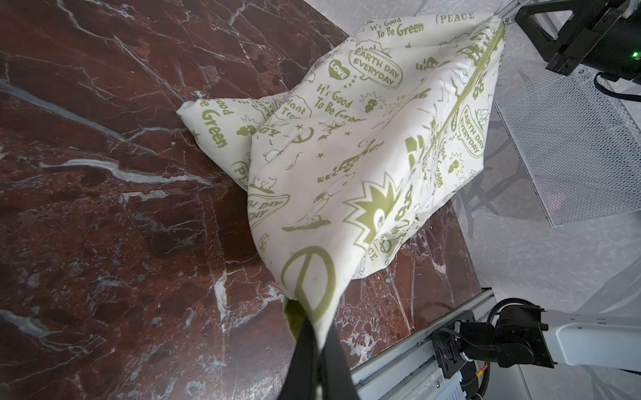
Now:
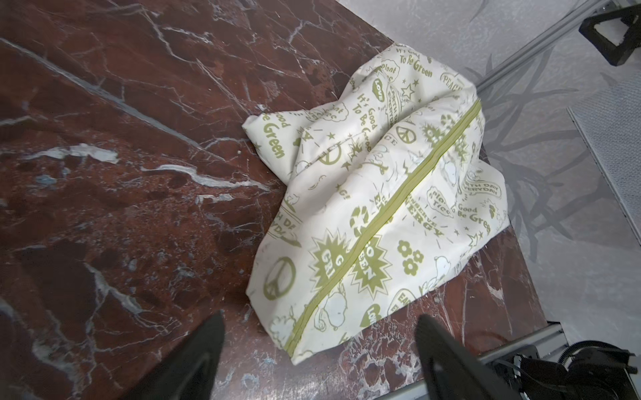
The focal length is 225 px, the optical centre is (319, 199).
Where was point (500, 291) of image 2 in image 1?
[443, 266]
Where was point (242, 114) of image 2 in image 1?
[175, 101]
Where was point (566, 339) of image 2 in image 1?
[495, 301]
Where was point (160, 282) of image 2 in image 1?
[74, 297]
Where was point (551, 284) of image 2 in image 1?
[484, 255]
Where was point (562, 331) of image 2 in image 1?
[493, 295]
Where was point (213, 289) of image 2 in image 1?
[146, 296]
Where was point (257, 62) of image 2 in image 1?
[192, 44]
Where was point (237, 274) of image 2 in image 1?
[175, 277]
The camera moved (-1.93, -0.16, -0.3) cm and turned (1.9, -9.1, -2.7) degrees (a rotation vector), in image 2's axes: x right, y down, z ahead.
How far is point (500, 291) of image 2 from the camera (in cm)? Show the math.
Same point in image 1: (443, 266)
Lens distortion: small
Without the rotation = (443, 266) rotated by (-1.9, 9.1, 2.7) degrees = (492, 290)
Disparity in x = 492 − 500 = -8 px, too small to triangulate
Estimated depth ≈ 49.1 cm
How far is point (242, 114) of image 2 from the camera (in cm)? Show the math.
Same point in image 1: (175, 101)
Lens distortion: small, but non-square pixels can throw off triangulation
Estimated depth ≈ 29.3 cm
